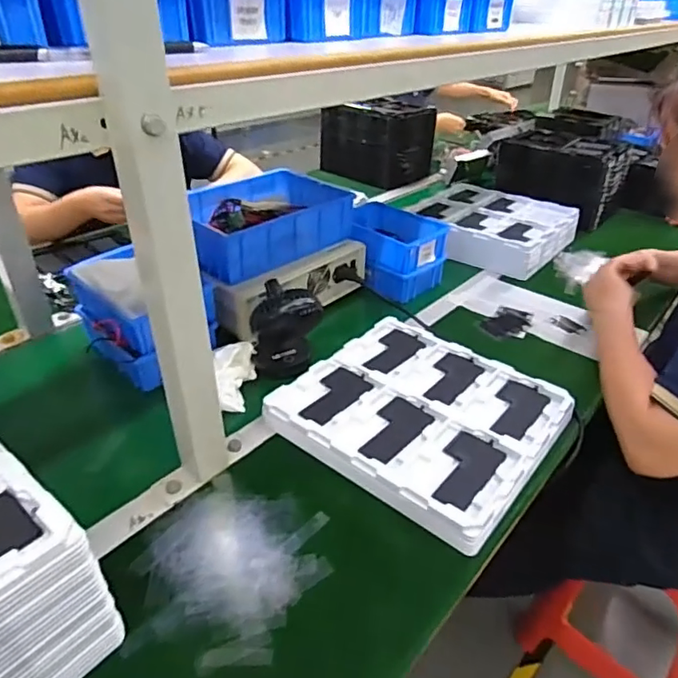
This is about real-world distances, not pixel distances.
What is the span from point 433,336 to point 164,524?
1.468 ft

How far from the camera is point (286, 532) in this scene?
0.579 meters

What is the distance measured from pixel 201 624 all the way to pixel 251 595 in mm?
48

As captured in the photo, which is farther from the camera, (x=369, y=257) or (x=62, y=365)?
(x=369, y=257)

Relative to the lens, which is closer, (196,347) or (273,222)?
(196,347)

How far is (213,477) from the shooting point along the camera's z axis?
639mm

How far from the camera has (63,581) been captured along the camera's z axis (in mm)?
430

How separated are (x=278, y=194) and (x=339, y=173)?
1.709ft

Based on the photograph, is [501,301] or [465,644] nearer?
[501,301]

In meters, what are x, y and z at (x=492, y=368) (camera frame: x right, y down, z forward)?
(0.220, 0.041, 0.757)

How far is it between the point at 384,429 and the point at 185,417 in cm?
23.3

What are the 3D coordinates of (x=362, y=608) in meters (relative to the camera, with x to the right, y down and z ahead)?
(0.023, 0.254, 0.518)

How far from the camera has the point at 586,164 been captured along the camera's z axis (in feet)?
3.715

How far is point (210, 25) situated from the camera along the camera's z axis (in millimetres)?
592

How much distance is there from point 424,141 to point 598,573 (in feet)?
3.741

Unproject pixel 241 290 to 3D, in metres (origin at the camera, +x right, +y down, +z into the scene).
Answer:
(-0.144, -0.073, 0.812)

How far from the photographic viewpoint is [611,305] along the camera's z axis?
28.65 inches

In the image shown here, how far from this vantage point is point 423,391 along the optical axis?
720 millimetres

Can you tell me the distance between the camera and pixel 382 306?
1.032 meters

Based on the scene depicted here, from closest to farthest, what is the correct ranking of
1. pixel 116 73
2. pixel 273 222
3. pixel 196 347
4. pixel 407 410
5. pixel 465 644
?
pixel 116 73 < pixel 196 347 < pixel 407 410 < pixel 273 222 < pixel 465 644

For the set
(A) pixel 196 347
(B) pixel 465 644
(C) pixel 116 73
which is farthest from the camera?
(B) pixel 465 644

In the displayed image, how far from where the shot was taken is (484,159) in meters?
1.482

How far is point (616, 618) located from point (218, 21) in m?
1.437
